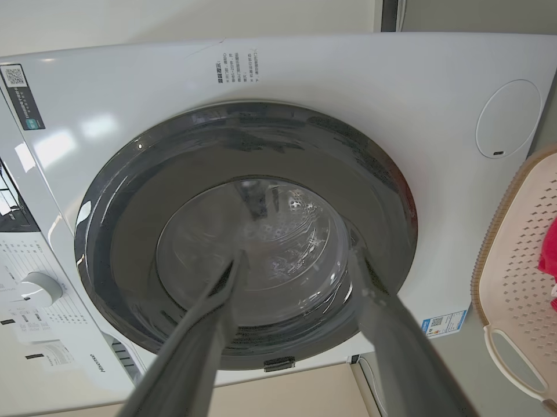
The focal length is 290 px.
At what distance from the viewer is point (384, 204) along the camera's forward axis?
33.2 cm

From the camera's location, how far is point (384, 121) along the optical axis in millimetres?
319

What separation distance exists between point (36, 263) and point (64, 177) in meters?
0.144

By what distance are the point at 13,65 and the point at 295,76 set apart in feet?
0.873

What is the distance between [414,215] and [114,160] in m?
0.349

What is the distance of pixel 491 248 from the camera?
1.023 feet

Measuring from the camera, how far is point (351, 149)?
300mm

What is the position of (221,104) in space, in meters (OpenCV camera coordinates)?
(-0.055, -0.100, 0.276)

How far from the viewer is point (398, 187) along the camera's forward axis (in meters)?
0.325

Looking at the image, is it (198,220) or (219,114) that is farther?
(198,220)

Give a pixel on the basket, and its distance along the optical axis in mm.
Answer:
(516,260), 325 mm

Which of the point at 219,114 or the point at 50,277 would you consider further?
the point at 50,277

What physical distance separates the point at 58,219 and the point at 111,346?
9.27 inches

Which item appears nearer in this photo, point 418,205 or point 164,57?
point 164,57

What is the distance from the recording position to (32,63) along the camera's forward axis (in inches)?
10.36

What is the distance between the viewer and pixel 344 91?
0.300 m

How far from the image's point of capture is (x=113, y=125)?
300 mm

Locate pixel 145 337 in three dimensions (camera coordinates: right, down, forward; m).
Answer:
(-0.189, 0.185, 0.409)
